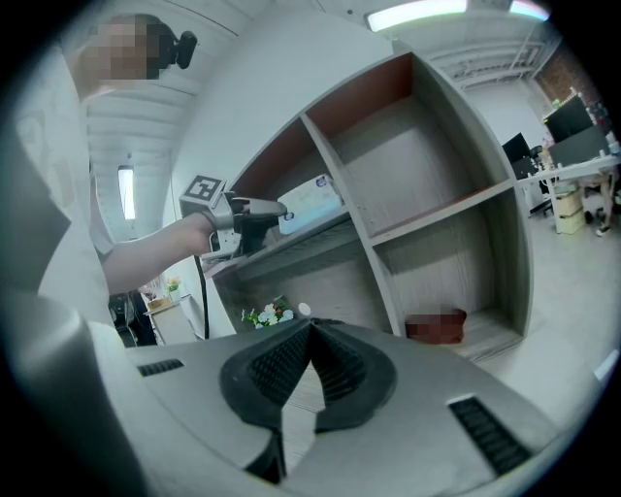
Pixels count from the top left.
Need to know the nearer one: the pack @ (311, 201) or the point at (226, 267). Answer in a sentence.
Of the point at (226, 267) and the pack @ (311, 201), the one nearer the lens is the pack @ (311, 201).
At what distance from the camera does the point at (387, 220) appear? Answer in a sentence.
In camera coordinates, the point at (387, 220) has a depth of 32 centimetres.
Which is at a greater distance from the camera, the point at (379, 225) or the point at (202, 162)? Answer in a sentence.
Of the point at (379, 225) and the point at (202, 162), the more distant from the viewpoint is the point at (202, 162).
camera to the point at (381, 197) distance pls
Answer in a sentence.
The camera sees the point at (381, 197) at a depth of 31 centimetres.
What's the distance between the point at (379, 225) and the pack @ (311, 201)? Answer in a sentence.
Taking depth into account, the point at (379, 225) and the pack @ (311, 201) are 17 centimetres apart.
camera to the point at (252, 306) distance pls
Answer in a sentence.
The depth of the point at (252, 306) is 65 centimetres.
